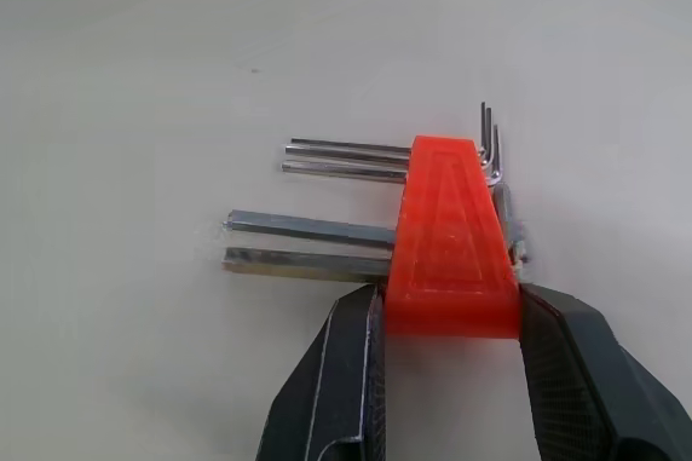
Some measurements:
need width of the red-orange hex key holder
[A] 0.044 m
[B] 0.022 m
B
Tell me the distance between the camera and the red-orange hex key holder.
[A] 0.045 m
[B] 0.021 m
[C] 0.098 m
C
